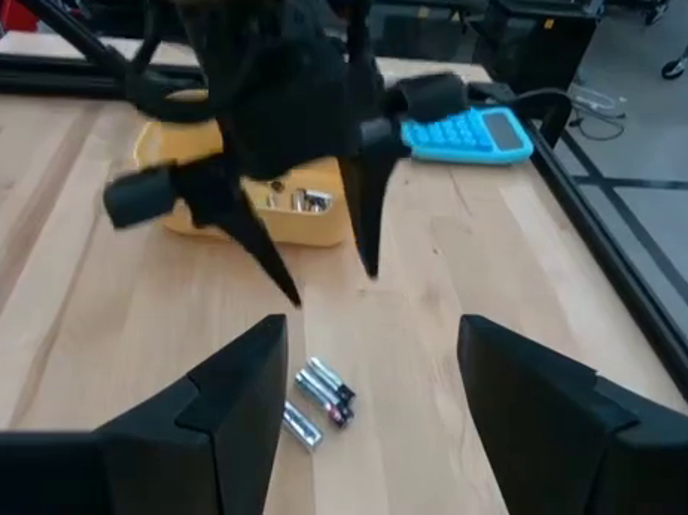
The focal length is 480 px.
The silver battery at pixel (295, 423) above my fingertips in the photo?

No

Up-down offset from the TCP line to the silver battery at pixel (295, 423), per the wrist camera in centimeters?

17.6 down

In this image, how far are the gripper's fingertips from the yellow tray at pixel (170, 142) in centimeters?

43.0

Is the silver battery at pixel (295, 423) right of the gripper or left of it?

left

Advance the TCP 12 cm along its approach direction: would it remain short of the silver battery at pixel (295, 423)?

Yes

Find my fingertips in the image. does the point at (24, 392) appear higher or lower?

Lower

